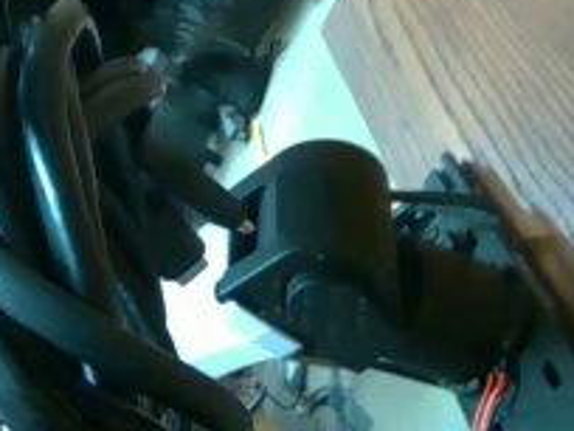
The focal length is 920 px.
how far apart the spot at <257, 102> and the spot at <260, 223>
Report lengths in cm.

65.5

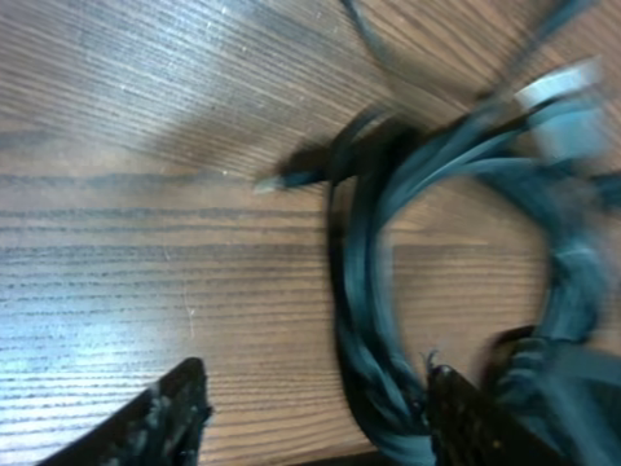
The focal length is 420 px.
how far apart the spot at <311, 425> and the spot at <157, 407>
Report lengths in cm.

28.0

